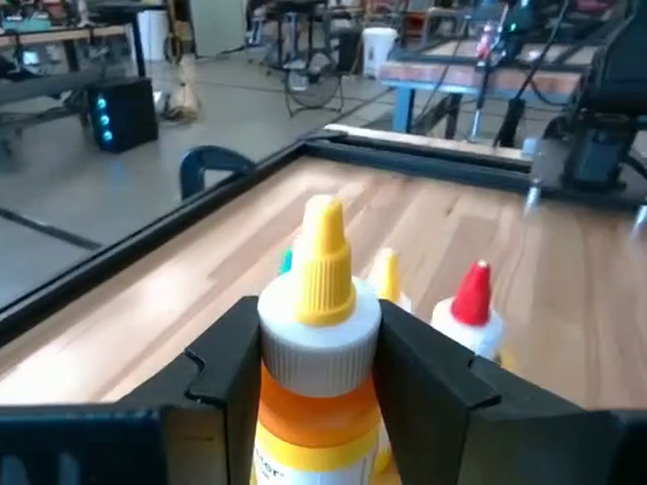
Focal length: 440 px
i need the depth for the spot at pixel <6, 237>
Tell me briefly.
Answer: Roughly 2.12 m from the viewpoint.
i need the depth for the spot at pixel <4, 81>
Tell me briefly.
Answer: Roughly 2.96 m from the viewpoint.
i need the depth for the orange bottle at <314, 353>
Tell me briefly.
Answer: Roughly 0.08 m from the viewpoint.
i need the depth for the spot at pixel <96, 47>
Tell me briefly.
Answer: Roughly 3.37 m from the viewpoint.
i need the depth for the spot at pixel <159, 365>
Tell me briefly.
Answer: Roughly 0.28 m from the viewpoint.
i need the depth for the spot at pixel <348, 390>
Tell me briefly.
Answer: Roughly 0.09 m from the viewpoint.
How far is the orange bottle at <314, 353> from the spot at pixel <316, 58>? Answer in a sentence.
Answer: I'd say 5.45 m.
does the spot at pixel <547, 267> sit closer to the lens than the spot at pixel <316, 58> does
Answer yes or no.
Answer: Yes
